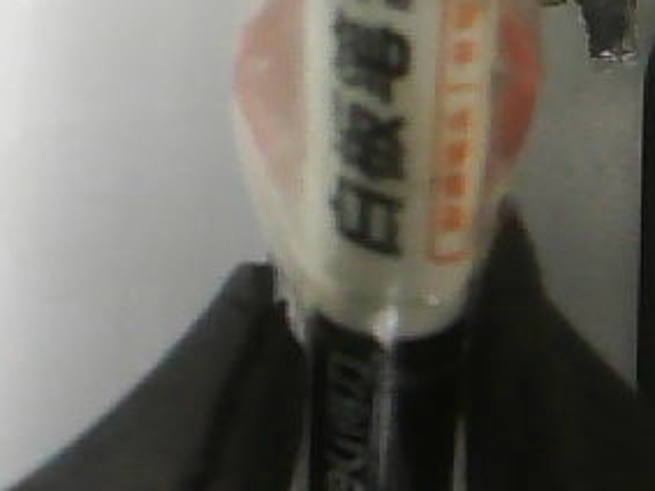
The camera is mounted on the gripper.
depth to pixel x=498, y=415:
99 mm.
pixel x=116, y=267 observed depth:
342 mm.
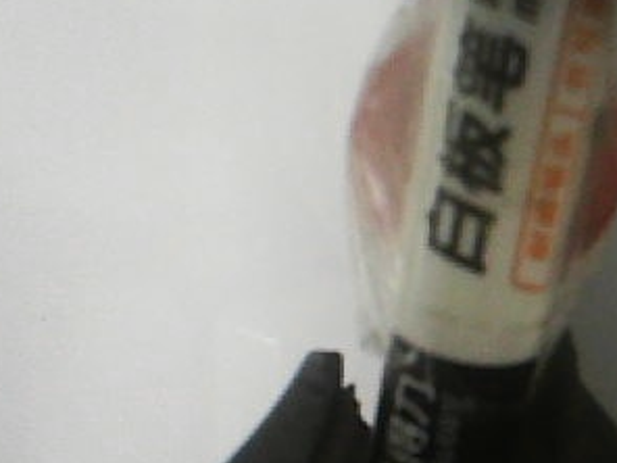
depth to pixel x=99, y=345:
291 mm.
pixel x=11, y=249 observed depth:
283 mm.
